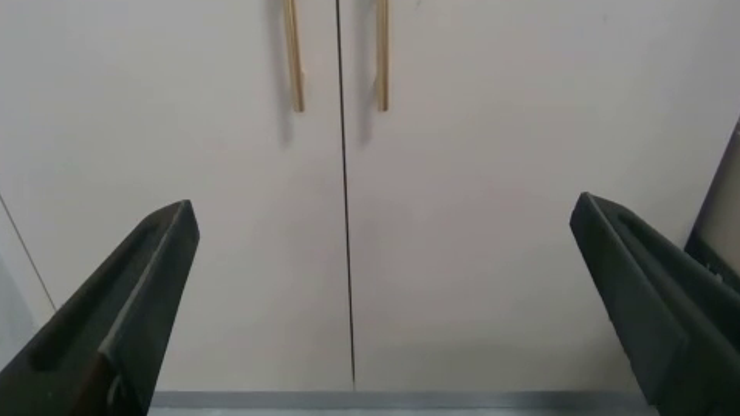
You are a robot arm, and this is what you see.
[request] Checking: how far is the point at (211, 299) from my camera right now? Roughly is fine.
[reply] I'd estimate 0.66 m.
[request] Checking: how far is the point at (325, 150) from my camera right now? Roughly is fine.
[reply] I'd estimate 0.55 m.
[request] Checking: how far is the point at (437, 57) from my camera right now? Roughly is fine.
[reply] I'd estimate 0.50 m.
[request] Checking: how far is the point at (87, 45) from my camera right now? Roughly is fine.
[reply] I'd estimate 0.49 m.
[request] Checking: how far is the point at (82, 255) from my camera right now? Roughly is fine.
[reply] I'd estimate 0.62 m.
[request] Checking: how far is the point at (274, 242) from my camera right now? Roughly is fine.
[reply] I'd estimate 0.62 m.
